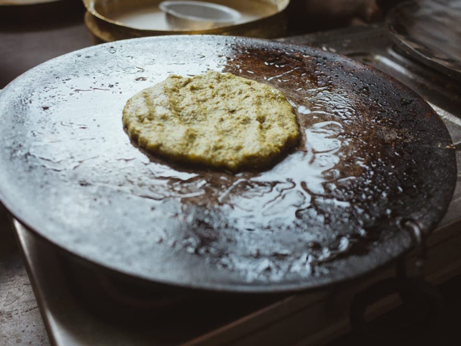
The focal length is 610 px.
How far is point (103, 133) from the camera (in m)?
0.531
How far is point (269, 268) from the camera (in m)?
0.428
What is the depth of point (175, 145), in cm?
50.9
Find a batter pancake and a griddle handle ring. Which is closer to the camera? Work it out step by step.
Batter pancake: pixel (213, 120), depth ~ 56.1 cm
Griddle handle ring: pixel (406, 296), depth ~ 45.0 cm
Compare the depths: 45.0 < 56.1
Answer: griddle handle ring
